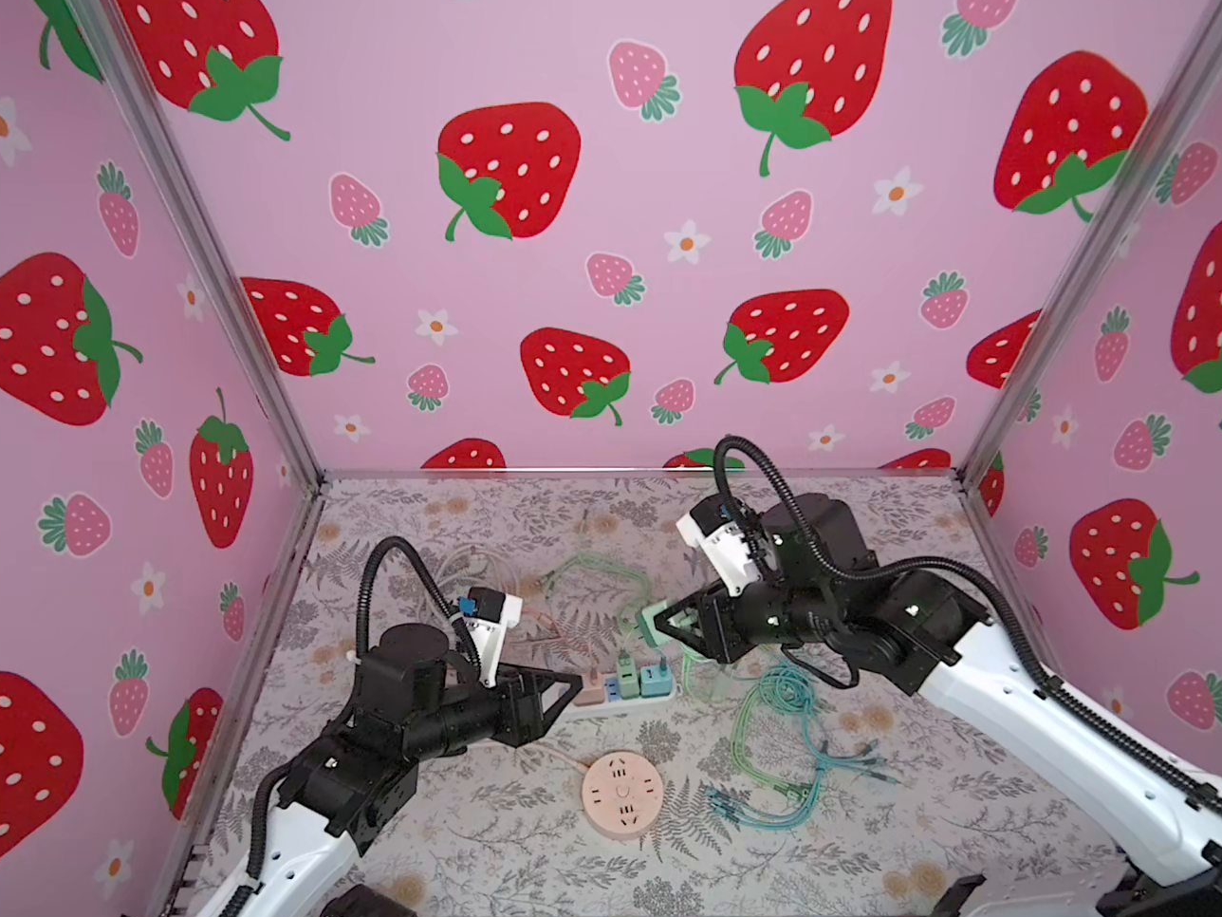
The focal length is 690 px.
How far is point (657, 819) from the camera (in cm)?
85.5
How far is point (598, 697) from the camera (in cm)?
91.7
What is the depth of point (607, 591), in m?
1.090
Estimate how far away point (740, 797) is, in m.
0.879
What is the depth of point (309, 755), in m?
0.542
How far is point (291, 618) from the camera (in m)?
1.052
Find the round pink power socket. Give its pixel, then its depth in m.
(621, 793), 0.856 m
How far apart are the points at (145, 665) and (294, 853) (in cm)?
48.2
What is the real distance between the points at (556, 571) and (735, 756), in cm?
39.5
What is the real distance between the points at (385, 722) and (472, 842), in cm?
36.3
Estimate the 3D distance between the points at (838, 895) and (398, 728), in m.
0.568
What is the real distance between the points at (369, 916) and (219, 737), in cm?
46.1
